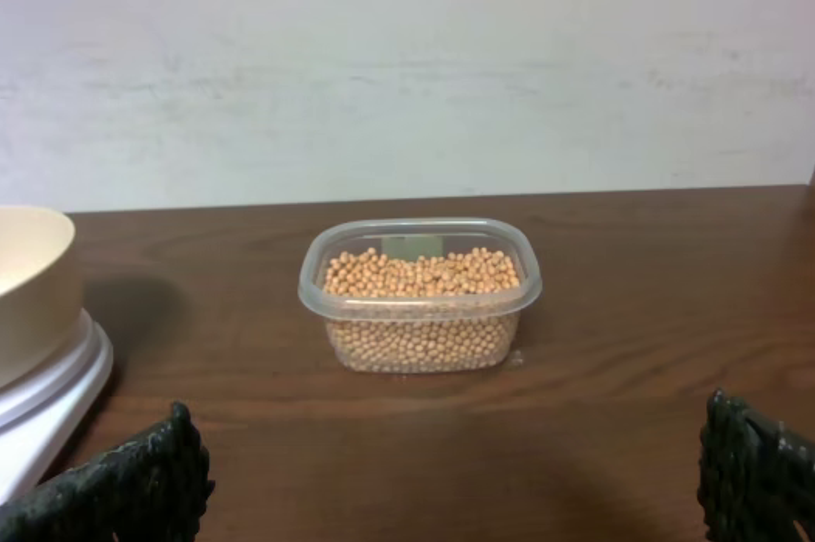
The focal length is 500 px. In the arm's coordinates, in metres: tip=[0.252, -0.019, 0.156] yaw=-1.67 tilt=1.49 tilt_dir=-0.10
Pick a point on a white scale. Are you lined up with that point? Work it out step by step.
White scale: at (14, 426)
Where the gripper would land, going straight down: below the picture
Error right in the picture ≈ -0.244 m
Error up in the picture ≈ 0.137 m
Picture right, in the arm's axes = (cos(yaw), sin(yaw)) = (cos(-1.67), sin(-1.67)) = (-0.099, -0.995)
Picture up, in the arm's axes = (-sin(yaw), cos(yaw)) = (0.995, -0.099)
Move = error right * picture right + error up * picture up = -0.244 * (-0.099, -0.995) + 0.137 * (0.995, -0.099) = (0.160, 0.229) m
Target = tip + move = (0.252, -0.019) + (0.160, 0.229) = (0.412, 0.210) m
Distance to move = sqrt(0.160^2 + 0.229^2) = 0.279 m
Lined up (within 0.02 m)? 0.279 >= 0.02, so no
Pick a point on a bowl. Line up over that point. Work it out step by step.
Bowl: at (14, 265)
Where the gripper would land, going straight down: below the picture
Error right in the picture ≈ -0.303 m
Error up in the picture ≈ 0.241 m
Picture right, in the arm's axes = (cos(yaw), sin(yaw)) = (cos(-1.67), sin(-1.67)) = (-0.099, -0.995)
Picture up, in the arm's axes = (-sin(yaw), cos(yaw)) = (0.995, -0.099)
Move = error right * picture right + error up * picture up = -0.303 * (-0.099, -0.995) + 0.241 * (0.995, -0.099) = (0.270, 0.278) m
Target = tip + move = (0.252, -0.019) + (0.270, 0.278) = (0.522, 0.259) m
Distance to move = sqrt(0.270^2 + 0.278^2) = 0.388 m
Already lined up (within 0.02 m)? 0.388 >= 0.02, so no
